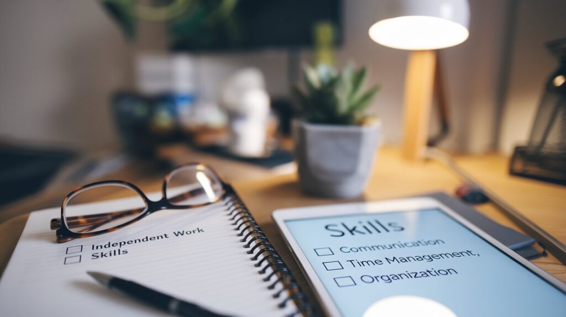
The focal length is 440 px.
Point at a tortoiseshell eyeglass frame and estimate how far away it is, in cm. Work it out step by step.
Location: (145, 212)
Endpoints: (52, 227), (223, 181)
Span in pixels = √((223 - 52)² + (227 - 181)²) = 177 px
Actual span ≈ 13.7 cm
Depth = focal length · actual span / span in pixels = 440 · 13.7 / 177 = 34.1 cm
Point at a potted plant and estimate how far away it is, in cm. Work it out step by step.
Location: (335, 132)
Endpoints: (335, 69), (335, 196)
Span in pixels = 196 - 69 = 127 px
Actual span ≈ 12.5 cm
Depth = focal length · actual span / span in pixels = 440 · 12.5 / 127 = 43.3 cm
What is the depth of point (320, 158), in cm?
42.7
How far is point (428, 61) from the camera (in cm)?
54.4
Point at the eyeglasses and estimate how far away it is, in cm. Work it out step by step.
Location: (137, 204)
Endpoints: (51, 222), (220, 180)
Span in pixels = √((220 - 51)² + (222 - 180)²) = 174 px
Actual span ≈ 14.9 cm
Depth = focal length · actual span / span in pixels = 440 · 14.9 / 174 = 37.7 cm
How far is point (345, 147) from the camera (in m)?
0.421
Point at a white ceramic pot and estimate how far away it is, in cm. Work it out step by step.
Location: (335, 157)
Endpoints: (297, 161), (376, 153)
Span in pixels = √((376 - 297)² + (161 - 153)²) = 79 px
Actual span ≈ 7.7 cm
Depth = focal length · actual span / span in pixels = 440 · 7.7 / 79 = 42.9 cm
